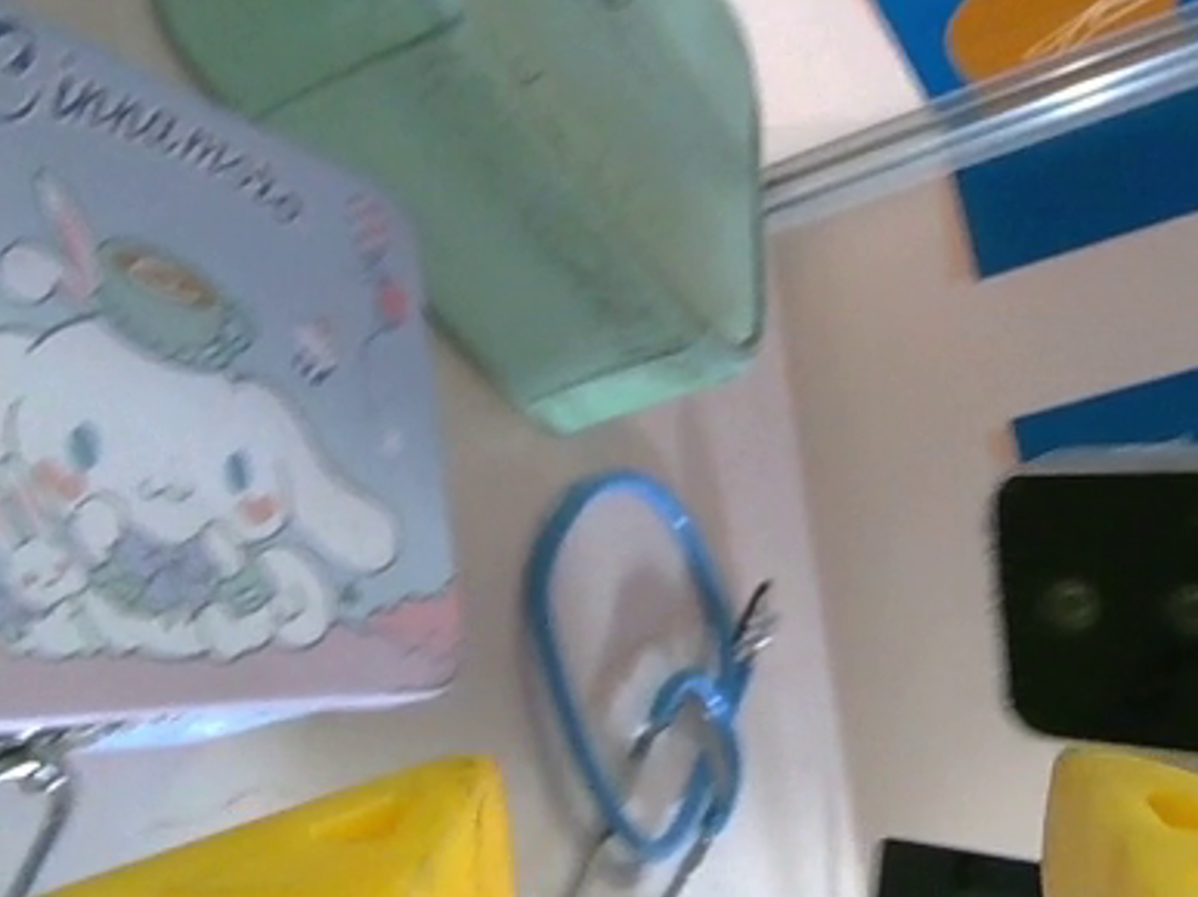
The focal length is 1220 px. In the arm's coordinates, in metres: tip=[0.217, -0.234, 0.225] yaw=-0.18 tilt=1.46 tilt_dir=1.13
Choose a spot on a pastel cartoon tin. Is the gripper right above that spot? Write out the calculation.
Pastel cartoon tin: at (75, 428)
Spot straight below the gripper: left of the image
Offset right in the image ~ 0.005 m
Offset up in the image ~ 0.101 m
Image right, in the arm's axes = (cos(yaw), sin(yaw)) = (cos(-0.18), sin(-0.18)) = (0.984, -0.179)
Image up, in the arm's axes = (-sin(yaw), cos(yaw)) = (0.179, 0.984)
Move = offset right * image right + offset up * image up = 0.005 * (0.984, -0.179) + 0.101 * (0.179, 0.984) = (0.023, 0.098) m
Target = tip + move = (0.217, -0.234) + (0.023, 0.098) = (0.240, -0.136) m
Distance to move = sqrt(0.023**2 + 0.098**2) = 0.101 m
Lined up (within 0.02 m)? 0.101 >= 0.02, so no
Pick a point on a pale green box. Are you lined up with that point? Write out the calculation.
Pale green box: at (475, 60)
Spot straight below the gripper: left of the image
Offset right in the image ~ 0.045 m
Offset up in the image ~ 0.286 m
Image right, in the arm's axes = (cos(yaw), sin(yaw)) = (cos(-0.18), sin(-0.18)) = (0.984, -0.179)
Image up, in the arm's axes = (-sin(yaw), cos(yaw)) = (0.179, 0.984)
Move = offset right * image right + offset up * image up = 0.045 * (0.984, -0.179) + 0.286 * (0.179, 0.984) = (0.095, 0.273) m
Target = tip + move = (0.217, -0.234) + (0.095, 0.273) = (0.312, 0.039) m
Distance to move = sqrt(0.095**2 + 0.273**2) = 0.289 m
Lined up (within 0.02 m)? 0.289 >= 0.02, so no
